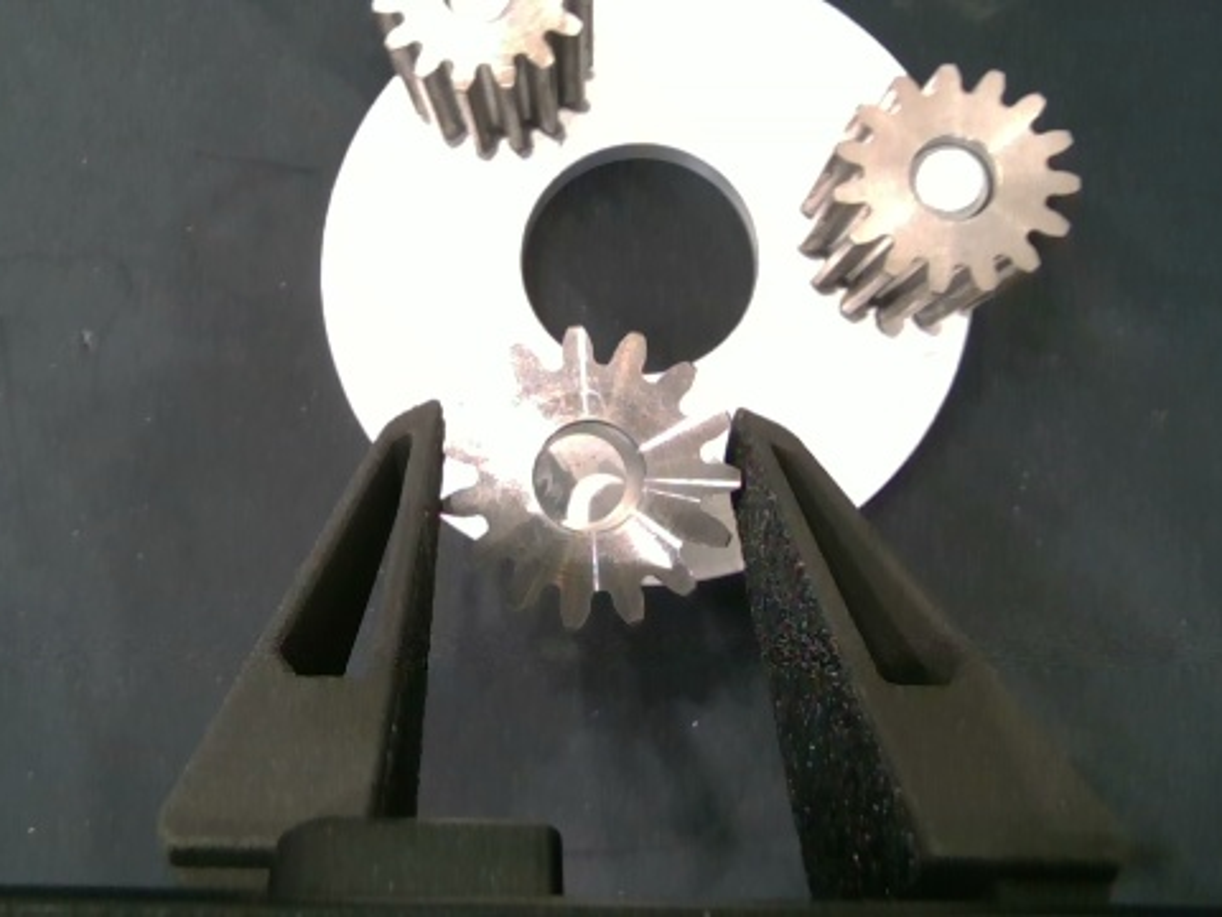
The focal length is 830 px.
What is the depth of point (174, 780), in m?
0.183
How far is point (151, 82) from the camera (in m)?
0.198
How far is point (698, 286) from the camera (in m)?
0.187
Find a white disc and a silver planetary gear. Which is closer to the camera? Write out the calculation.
White disc: at (734, 80), depth ≈ 18.4 cm
Silver planetary gear: at (599, 487), depth ≈ 11.2 cm
Depths: 11.2 < 18.4
Closer: silver planetary gear
